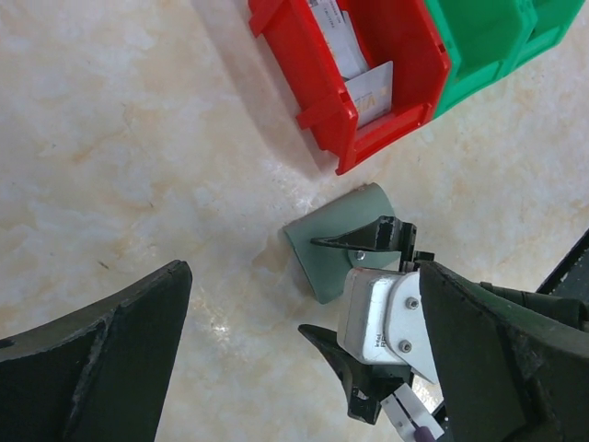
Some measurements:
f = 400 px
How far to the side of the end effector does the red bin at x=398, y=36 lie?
Right 85mm.
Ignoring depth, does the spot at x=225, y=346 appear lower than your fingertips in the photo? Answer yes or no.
Yes.
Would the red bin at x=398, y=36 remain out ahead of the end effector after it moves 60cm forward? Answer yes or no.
No.
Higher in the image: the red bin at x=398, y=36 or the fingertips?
The red bin at x=398, y=36.
